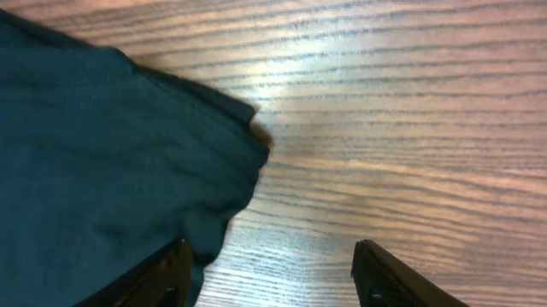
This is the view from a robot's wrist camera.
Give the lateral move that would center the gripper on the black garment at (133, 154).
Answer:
0.099 meters left, more or less.
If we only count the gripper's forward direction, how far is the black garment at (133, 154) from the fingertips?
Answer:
0.107 meters more.
